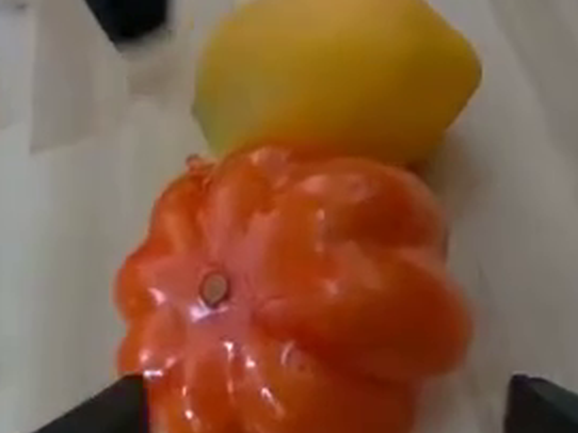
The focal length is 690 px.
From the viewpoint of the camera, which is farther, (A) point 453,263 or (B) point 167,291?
(A) point 453,263

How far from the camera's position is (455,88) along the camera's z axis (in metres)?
0.19

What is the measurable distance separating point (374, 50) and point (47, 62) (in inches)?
6.72

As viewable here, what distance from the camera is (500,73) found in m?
0.23

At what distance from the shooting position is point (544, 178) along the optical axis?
200 millimetres

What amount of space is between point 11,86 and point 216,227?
18.8 cm

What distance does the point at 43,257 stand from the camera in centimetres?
23.6

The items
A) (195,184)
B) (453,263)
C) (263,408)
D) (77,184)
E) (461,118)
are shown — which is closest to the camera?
(263,408)

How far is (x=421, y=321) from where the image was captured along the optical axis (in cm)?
13.1

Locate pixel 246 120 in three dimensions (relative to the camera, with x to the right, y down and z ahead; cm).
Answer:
(-1.1, -2.5, 18.4)

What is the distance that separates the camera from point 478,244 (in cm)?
19.5

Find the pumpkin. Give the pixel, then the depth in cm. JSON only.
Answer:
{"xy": [295, 310], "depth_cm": 12.9}

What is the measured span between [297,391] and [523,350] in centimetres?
7.5

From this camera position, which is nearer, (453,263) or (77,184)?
(453,263)

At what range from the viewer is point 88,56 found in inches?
11.33

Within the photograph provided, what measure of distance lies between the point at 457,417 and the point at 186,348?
0.07 m

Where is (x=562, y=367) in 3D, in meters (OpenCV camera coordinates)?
(0.068, 0.038, 0.170)

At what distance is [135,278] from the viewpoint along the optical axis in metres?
0.15
